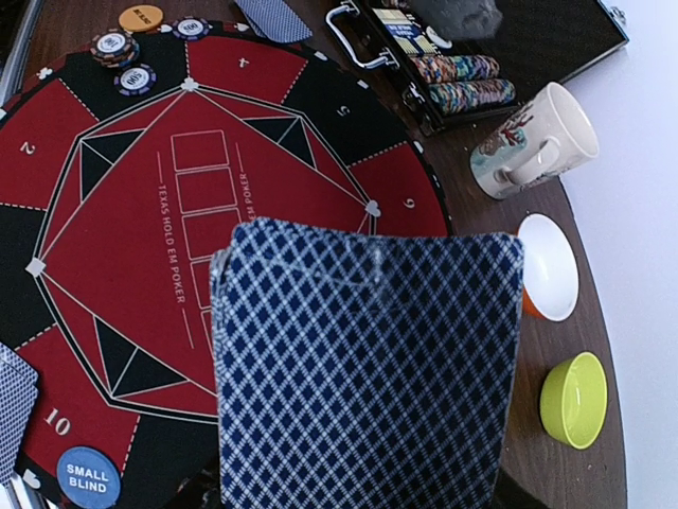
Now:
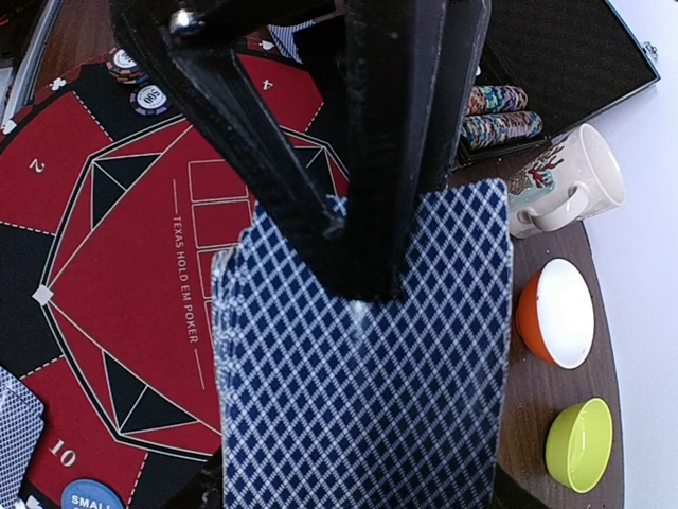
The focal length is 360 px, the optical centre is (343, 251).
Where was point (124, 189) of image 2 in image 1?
[111, 163]
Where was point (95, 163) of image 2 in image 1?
[83, 142]
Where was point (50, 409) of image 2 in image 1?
[44, 378]
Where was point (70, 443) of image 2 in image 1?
[64, 411]
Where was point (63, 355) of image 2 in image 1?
[55, 323]
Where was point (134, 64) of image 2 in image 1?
[117, 47]
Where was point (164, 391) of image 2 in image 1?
[154, 352]
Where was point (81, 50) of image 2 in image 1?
[65, 42]
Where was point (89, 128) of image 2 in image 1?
[76, 111]
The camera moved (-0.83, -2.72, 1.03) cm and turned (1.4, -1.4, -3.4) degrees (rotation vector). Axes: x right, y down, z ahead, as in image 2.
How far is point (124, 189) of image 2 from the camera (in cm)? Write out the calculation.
Same point in image 1: (111, 163)
Lens distortion: too large to triangulate
Depth ≈ 23.6 cm
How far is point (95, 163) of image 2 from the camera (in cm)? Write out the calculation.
Same point in image 1: (83, 142)
Lens distortion: too large to triangulate
Depth ≈ 23.0 cm
